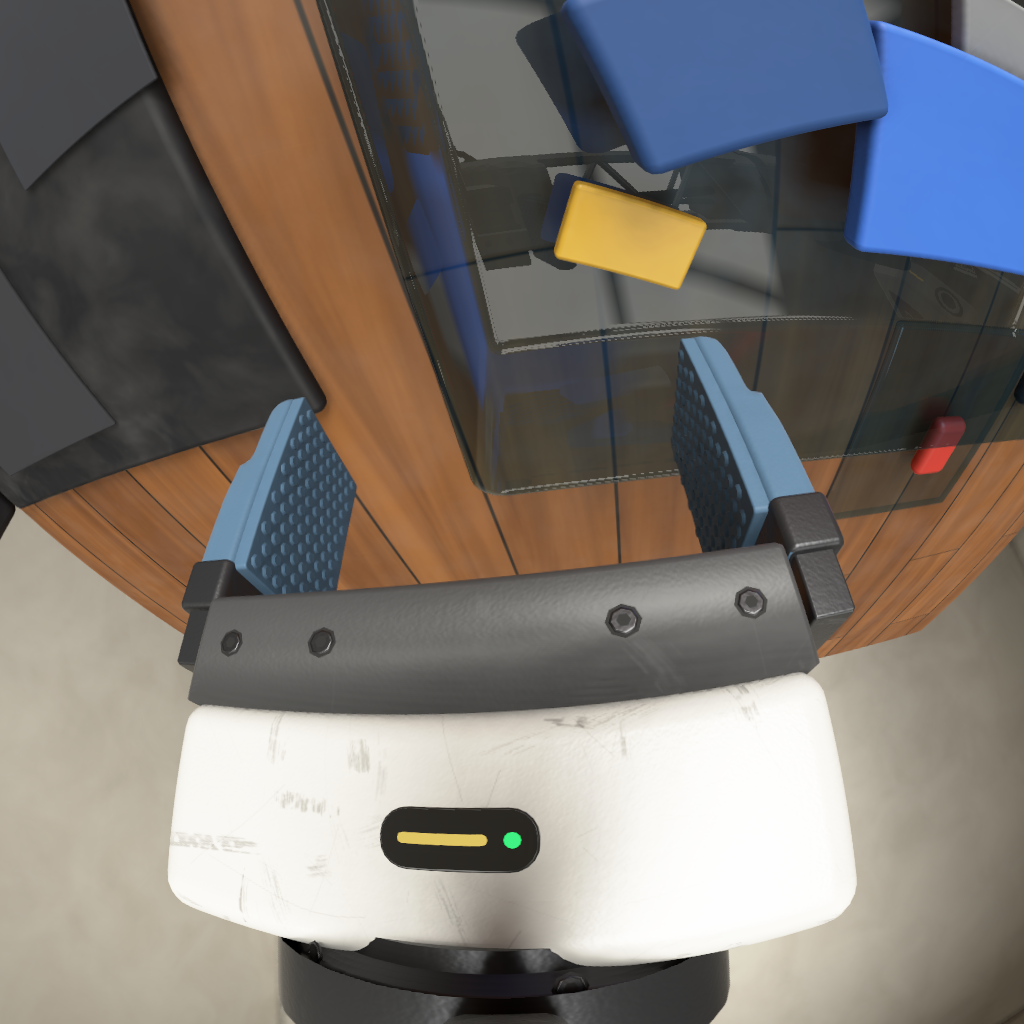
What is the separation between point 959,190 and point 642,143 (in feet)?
0.435

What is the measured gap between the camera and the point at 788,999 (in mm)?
1072

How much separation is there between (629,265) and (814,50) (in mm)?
103

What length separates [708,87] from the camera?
0.092 metres

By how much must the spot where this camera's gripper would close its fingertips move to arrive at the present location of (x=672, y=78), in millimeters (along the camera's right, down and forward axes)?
(47, -90, -38)

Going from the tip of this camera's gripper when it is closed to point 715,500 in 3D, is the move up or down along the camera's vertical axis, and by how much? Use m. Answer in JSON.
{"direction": "down", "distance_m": 0.022}

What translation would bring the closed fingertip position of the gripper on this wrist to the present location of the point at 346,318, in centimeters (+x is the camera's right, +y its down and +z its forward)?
(-7.0, -6.2, 7.3)

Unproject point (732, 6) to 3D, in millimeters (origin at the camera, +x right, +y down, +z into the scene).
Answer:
(57, -132, 71)

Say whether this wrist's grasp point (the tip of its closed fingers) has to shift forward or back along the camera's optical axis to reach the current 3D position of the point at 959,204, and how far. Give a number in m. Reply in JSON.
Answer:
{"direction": "back", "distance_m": 0.023}

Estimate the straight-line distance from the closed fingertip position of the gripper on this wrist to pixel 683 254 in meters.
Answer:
0.099

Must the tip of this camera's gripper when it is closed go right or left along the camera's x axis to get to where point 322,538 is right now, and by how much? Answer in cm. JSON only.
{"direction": "left", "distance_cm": 4.5}

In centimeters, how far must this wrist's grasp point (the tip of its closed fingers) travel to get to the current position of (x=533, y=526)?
20.8

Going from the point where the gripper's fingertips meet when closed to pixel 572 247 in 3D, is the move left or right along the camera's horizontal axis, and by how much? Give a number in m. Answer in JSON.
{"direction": "right", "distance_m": 0.025}

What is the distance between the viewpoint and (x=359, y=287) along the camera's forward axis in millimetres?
190

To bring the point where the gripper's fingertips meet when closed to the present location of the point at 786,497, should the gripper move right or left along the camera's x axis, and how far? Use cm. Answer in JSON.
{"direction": "right", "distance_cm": 5.1}

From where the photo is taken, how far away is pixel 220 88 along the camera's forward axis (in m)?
0.111

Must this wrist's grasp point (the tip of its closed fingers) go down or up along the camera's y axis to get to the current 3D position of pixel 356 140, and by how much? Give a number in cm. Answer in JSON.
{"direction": "up", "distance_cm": 11.0}

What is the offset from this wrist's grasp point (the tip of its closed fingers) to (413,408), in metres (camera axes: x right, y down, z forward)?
(-0.046, -0.028, 0.118)

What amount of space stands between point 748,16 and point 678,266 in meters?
0.096

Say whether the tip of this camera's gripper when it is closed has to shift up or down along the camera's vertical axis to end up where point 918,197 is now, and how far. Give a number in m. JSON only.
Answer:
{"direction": "up", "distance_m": 0.089}
